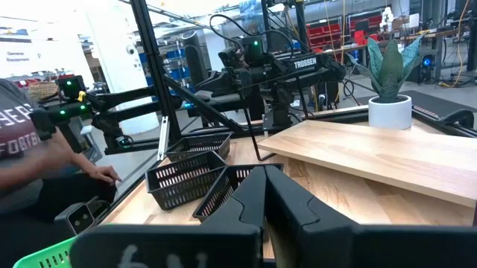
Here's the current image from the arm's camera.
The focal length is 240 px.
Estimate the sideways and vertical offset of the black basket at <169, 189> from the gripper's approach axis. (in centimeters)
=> Left by 15 cm, down by 21 cm.
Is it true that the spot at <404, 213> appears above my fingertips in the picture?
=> No.
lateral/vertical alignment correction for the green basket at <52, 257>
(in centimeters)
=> Left by 26 cm, down by 20 cm.
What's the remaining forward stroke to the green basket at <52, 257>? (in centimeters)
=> 14 cm.
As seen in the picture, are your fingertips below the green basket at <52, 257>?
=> No.
